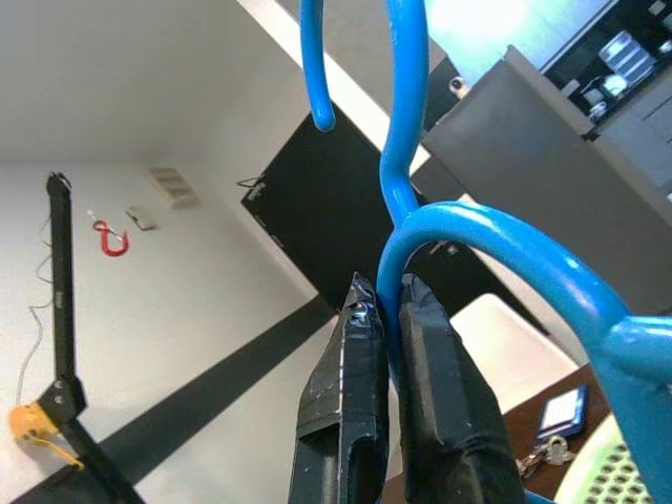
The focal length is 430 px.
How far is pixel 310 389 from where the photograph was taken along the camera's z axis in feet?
0.25

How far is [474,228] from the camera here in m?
0.07

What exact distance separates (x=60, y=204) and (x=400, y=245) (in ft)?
4.94

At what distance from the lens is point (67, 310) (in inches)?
52.25

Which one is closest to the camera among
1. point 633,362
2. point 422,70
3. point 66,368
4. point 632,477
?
point 633,362

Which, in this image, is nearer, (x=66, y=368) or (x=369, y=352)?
(x=369, y=352)

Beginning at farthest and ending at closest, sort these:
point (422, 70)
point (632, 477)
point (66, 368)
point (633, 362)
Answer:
point (66, 368) → point (632, 477) → point (422, 70) → point (633, 362)

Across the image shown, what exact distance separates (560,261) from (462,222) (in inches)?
0.62

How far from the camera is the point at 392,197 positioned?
0.10 metres

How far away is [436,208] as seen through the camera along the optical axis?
7.5 centimetres

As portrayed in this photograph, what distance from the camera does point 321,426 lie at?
6.7 centimetres

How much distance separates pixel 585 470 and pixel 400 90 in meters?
0.34

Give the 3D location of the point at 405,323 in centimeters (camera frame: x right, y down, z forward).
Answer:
(1.3, 1.4, 8.3)

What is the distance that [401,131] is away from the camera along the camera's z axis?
0.296ft

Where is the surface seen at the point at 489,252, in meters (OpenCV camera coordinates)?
(0.024, 0.000, 0.067)

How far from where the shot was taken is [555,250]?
0.208 feet

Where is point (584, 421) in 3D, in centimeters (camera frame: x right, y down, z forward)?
(28.4, 19.8, 49.2)

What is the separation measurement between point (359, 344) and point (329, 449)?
0.065 ft

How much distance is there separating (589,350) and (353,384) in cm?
3.6

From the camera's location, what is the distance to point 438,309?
86 millimetres

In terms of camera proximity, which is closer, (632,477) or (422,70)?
(422,70)

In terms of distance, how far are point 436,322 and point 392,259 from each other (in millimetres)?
16

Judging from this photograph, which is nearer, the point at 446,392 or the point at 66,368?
the point at 446,392
